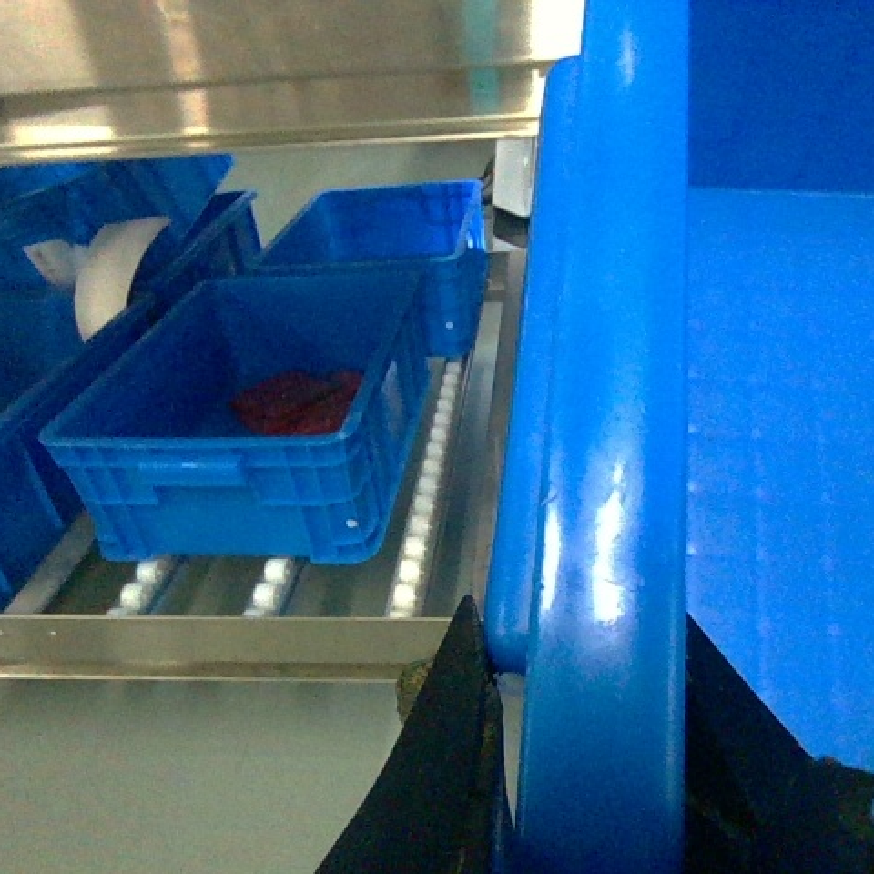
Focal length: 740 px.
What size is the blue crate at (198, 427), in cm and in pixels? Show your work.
Actual span ≈ 44.2 cm
Endpoints: (42, 439), (420, 411)
Apparent span = √((420 − 42)² + (439 − 411)²) = 379 px
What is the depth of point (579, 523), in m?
0.076
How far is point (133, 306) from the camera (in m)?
1.006
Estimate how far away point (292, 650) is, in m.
0.744
